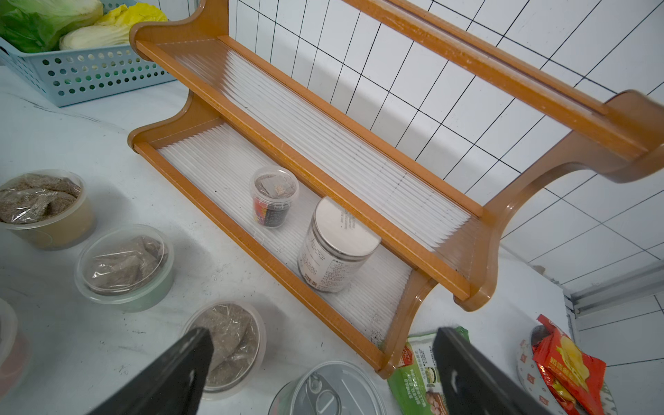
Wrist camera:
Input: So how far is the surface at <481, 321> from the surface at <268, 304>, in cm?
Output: 35.5 centimetres
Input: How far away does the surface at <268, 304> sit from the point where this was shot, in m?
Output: 0.310 metres
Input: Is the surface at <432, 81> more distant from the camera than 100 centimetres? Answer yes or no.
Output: no
